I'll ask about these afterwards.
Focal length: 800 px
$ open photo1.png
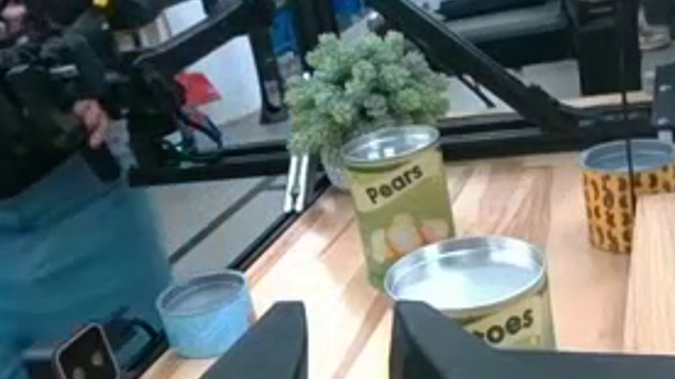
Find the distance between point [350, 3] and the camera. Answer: The depth is 85.6 cm.
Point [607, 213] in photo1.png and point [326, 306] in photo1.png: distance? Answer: Best guess: 19.8 cm.
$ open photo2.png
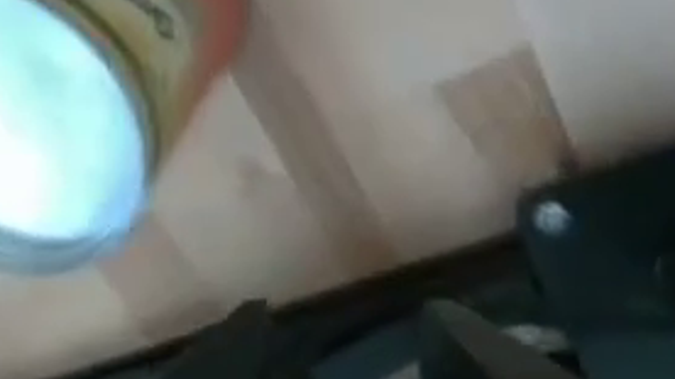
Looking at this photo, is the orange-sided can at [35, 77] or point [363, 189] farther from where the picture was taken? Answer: Point [363, 189] is further away.
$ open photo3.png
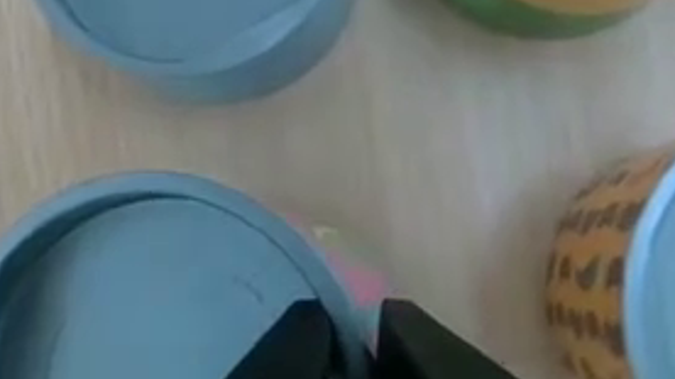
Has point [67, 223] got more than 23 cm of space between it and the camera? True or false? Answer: false
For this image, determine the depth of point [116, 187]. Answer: That's 11.1 cm.
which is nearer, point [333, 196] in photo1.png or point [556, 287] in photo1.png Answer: I'd say point [556, 287] in photo1.png.
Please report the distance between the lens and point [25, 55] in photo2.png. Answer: 14.3 cm.
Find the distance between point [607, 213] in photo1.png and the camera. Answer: About 54.6 cm from the camera.
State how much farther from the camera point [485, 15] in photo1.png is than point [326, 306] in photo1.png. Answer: 69.9 cm behind.
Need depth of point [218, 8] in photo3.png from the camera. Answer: Close to 15.3 cm.
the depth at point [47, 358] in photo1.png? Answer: Its depth is about 45.7 cm.
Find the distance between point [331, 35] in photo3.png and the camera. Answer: That's 16.7 cm.
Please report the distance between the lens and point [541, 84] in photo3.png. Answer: Its depth is about 17.4 cm.
